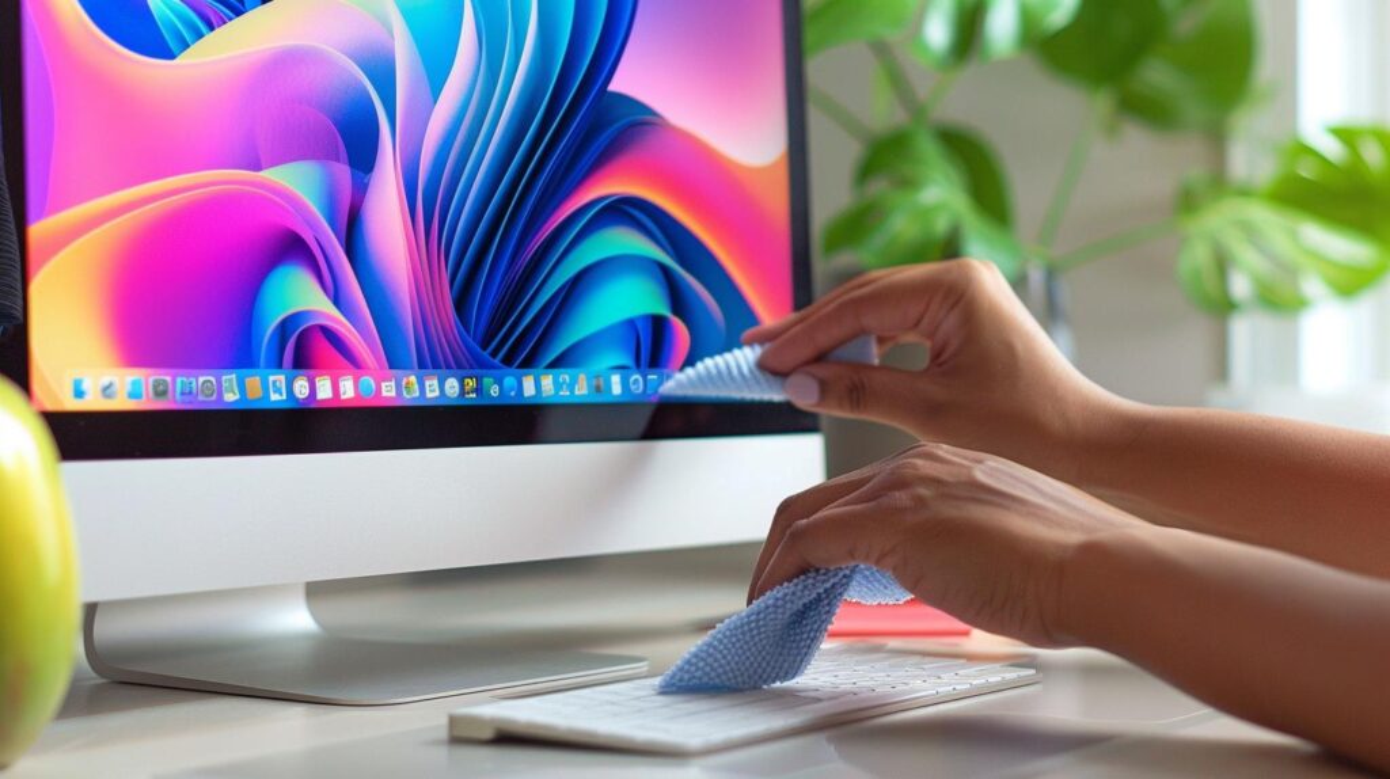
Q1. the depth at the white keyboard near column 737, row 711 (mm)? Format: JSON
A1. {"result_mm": 908}

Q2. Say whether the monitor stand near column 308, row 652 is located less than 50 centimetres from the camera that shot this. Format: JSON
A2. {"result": false}

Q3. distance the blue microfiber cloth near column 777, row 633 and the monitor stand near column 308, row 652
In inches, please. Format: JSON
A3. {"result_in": 12.0}

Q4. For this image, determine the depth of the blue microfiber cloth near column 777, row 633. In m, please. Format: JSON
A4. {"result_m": 0.954}

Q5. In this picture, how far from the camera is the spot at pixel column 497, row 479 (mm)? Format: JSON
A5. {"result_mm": 1103}

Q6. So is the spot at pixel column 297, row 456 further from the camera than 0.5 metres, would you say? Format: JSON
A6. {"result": true}

